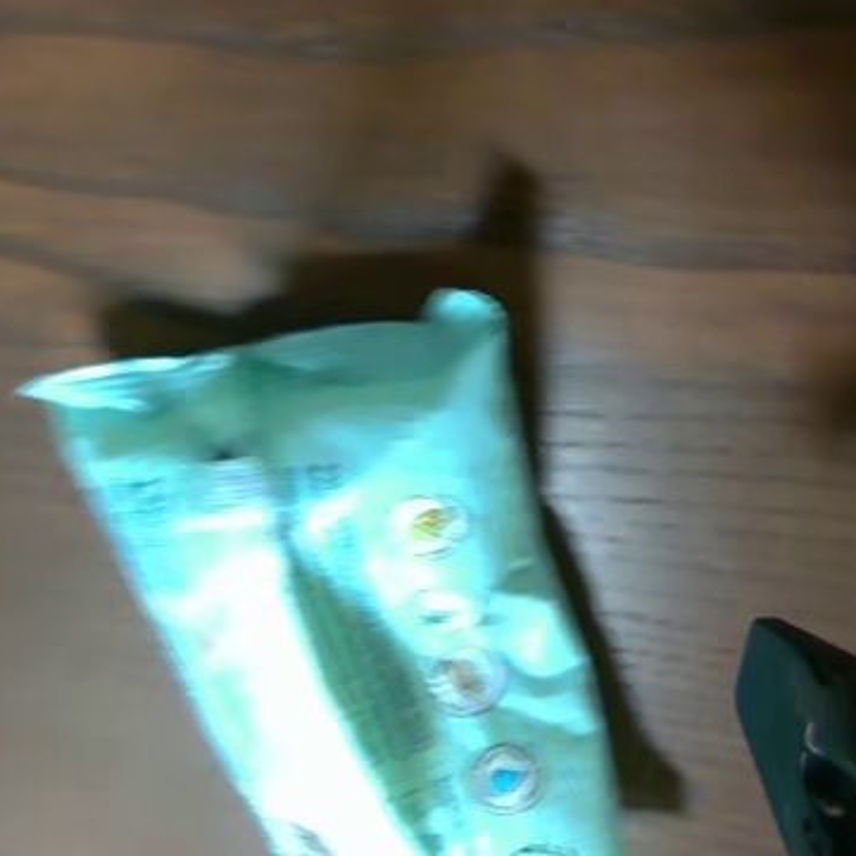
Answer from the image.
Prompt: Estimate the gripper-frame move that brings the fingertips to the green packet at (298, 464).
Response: 0.2 in left / 0.8 in up / 1.1 in forward

